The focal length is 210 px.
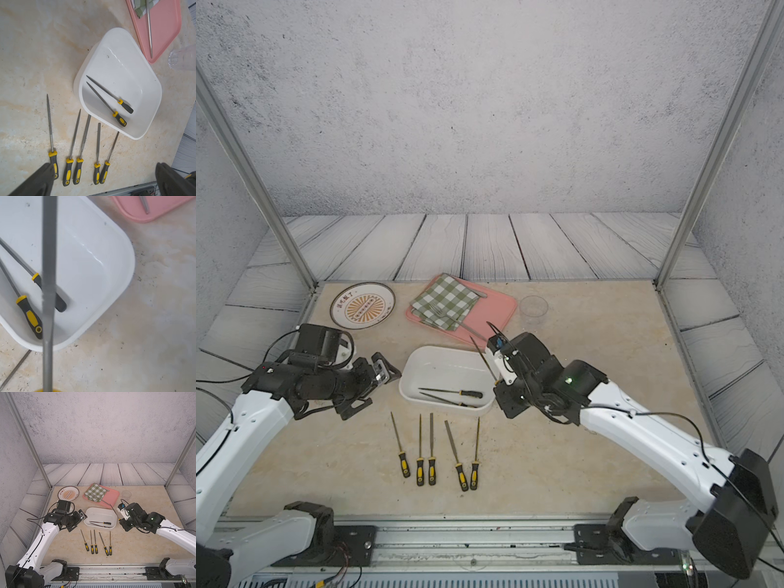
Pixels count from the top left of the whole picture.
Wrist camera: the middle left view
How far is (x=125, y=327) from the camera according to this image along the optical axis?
28.5 centimetres

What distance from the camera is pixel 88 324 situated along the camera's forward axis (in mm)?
218

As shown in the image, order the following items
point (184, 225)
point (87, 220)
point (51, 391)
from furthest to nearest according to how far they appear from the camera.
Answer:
point (184, 225) → point (87, 220) → point (51, 391)

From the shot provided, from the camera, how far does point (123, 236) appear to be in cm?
25.4

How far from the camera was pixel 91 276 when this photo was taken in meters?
0.290

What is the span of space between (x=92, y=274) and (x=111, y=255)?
3.5 cm

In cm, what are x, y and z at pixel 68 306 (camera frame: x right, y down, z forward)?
(-4.1, 1.6, 27.7)

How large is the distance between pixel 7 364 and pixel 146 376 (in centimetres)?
17.8

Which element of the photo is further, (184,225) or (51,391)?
(184,225)

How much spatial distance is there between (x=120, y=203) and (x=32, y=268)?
0.502 feet

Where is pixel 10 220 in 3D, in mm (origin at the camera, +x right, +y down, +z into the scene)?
(-132, -102, 300)

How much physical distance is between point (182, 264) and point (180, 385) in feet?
0.472

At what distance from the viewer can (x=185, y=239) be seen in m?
0.323

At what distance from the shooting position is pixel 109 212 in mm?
322

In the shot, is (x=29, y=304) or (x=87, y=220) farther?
(x=87, y=220)

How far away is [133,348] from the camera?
0.280 meters

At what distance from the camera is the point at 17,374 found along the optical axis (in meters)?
0.254
